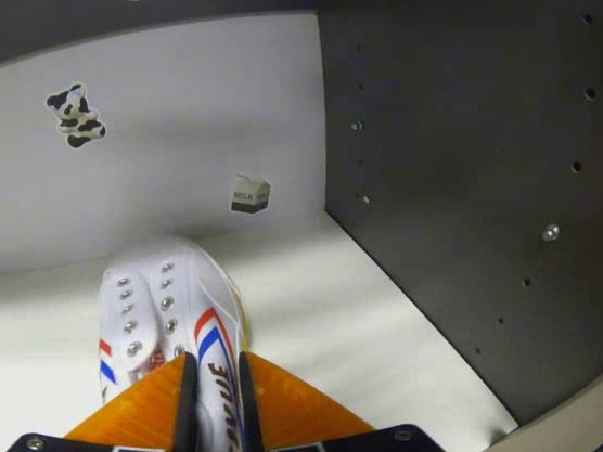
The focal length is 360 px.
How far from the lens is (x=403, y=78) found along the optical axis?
18.4 cm

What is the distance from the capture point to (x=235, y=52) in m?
0.205

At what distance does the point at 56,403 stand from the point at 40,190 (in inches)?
6.87

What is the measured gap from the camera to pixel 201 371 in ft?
0.432

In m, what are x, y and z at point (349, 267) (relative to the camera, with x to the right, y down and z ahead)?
(0.039, 0.037, 0.273)

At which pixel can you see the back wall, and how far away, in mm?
[79, 158], 201 mm

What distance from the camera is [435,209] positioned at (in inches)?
7.84

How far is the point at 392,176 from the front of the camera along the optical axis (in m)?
0.231

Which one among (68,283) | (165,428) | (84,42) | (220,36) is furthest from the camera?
(68,283)

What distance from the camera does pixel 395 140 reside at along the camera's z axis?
0.704 ft

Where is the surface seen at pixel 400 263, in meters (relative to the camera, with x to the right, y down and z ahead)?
(0.075, 0.032, 0.248)

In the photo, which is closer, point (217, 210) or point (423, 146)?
point (423, 146)

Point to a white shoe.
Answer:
(166,310)

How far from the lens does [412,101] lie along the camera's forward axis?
186 millimetres

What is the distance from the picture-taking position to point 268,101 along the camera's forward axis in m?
0.239

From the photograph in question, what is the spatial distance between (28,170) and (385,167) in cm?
25.7

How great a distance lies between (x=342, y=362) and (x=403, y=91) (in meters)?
0.184

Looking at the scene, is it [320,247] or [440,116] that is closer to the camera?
[440,116]

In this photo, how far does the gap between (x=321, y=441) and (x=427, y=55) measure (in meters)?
0.195
